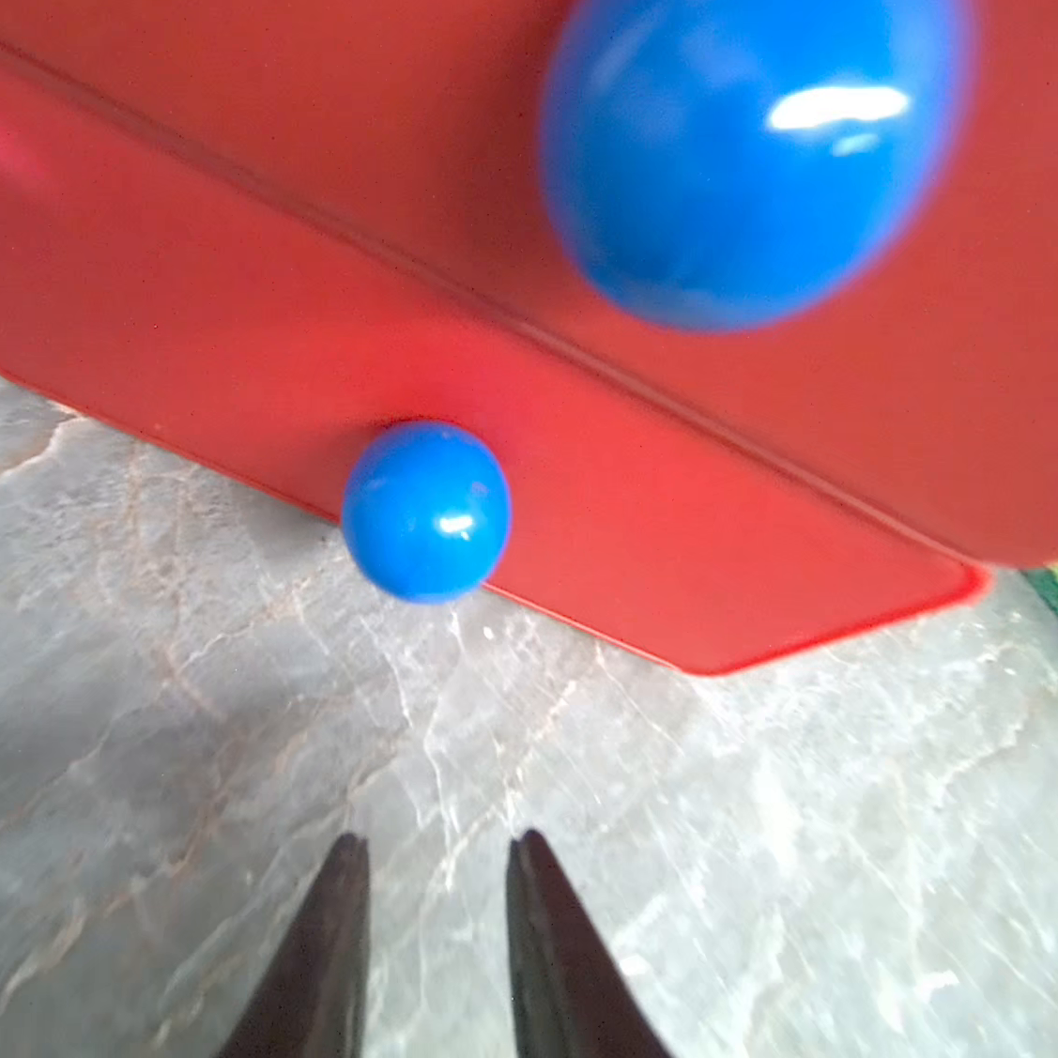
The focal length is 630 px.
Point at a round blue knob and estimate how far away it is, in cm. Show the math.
Location: (752, 93)
Endpoints: (542, 131), (953, 131)
Size in pixels = 953 - 542 = 411 px
True size ≈ 3.0 cm
Distance from the camera = focal length · true size / size in pixels = 630 · 3.0 / 411 = 4.6 cm
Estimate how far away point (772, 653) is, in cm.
14.6
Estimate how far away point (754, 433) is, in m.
0.093
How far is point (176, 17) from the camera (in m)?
0.068
